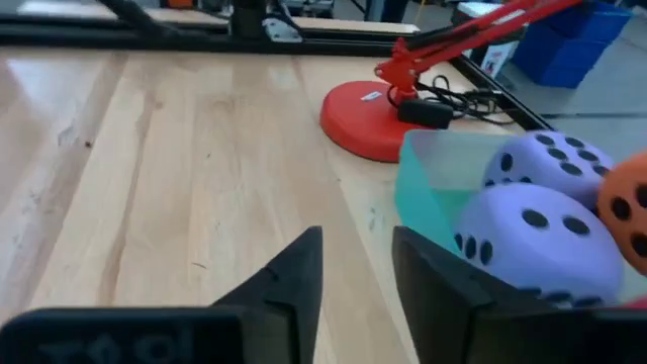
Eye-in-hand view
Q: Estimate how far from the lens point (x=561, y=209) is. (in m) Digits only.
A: 0.221
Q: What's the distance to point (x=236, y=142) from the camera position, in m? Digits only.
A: 0.358
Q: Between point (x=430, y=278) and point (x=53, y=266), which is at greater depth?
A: point (x=53, y=266)
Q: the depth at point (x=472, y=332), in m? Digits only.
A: 0.059
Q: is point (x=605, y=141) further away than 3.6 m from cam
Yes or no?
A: no
